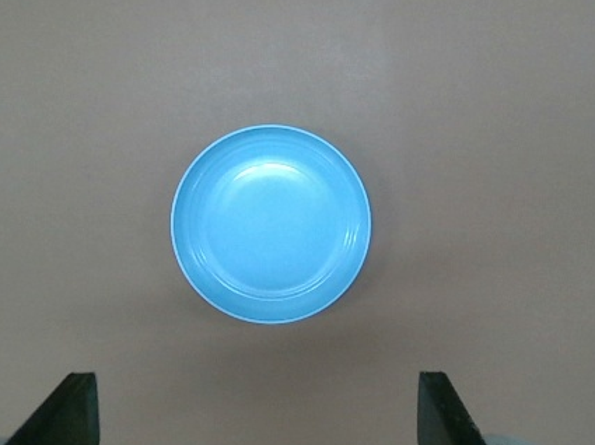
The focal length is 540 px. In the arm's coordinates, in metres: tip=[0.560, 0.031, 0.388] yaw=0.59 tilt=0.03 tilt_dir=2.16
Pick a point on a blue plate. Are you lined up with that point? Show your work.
Blue plate: pixel (269, 210)
Where the gripper would land: (284, 216)
Offset right in the picture ≈ -0.016 m
Offset up in the picture ≈ 0.006 m
Picture right, in the arm's axes = (cos(yaw), sin(yaw)) = (cos(0.59), sin(0.59)) = (0.831, 0.556)
Picture up, in the arm's axes = (-sin(yaw), cos(yaw)) = (-0.556, 0.831)
Move = offset right × picture right + offset up × picture up = -0.016 × (0.831, 0.556) + 0.006 × (-0.556, 0.831) = (-0.017, -0.004) m
Goal = tip + move = (0.560, 0.031) + (-0.017, -0.004) = (0.543, 0.027) m
Length of the move = √((-0.017)² + (-0.004)²) = 0.017 m
Lined up (within 0.02 m)? 0.017 < 0.02, so yes
